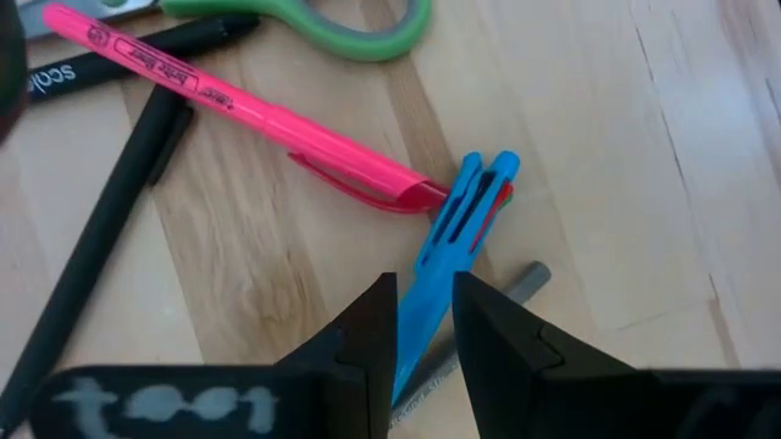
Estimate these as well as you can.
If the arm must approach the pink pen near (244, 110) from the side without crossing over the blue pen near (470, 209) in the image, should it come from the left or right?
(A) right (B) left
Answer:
B
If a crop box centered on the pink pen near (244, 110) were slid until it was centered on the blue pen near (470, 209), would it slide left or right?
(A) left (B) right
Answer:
B
